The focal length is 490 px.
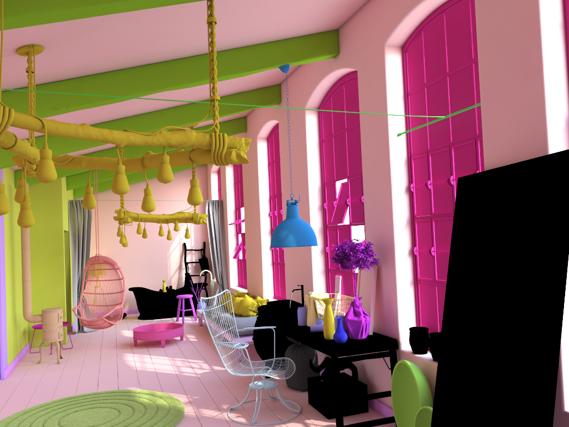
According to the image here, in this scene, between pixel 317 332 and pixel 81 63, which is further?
pixel 317 332

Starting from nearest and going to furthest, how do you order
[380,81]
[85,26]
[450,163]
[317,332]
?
[85,26] < [450,163] < [380,81] < [317,332]

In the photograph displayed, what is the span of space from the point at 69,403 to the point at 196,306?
648 cm

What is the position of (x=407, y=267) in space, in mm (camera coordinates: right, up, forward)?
(1166, -459, 4667)

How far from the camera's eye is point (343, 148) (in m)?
6.05

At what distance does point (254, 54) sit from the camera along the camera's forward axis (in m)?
5.25

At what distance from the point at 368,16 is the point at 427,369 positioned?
3.42 meters

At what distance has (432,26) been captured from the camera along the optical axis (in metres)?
4.35

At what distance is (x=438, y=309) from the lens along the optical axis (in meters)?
4.38

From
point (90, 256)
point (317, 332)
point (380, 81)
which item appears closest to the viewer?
point (380, 81)

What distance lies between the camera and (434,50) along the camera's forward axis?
432 cm

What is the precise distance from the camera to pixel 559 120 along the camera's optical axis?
301 centimetres

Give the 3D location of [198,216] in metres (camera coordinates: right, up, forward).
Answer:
(-1.49, 0.06, 8.54)

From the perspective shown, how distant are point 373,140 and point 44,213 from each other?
6.74 meters

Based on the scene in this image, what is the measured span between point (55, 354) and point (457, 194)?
23.9ft

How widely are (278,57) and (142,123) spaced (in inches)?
95.6

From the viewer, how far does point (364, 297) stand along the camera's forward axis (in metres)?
5.02

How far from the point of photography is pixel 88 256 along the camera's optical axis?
10.6 m

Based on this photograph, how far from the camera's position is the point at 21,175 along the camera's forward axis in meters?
3.56

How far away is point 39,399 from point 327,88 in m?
5.18

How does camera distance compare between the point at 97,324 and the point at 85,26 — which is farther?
the point at 97,324

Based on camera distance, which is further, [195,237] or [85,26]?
[195,237]

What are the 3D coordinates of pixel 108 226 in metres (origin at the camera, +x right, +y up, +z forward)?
(-4.45, -0.17, 12.48)
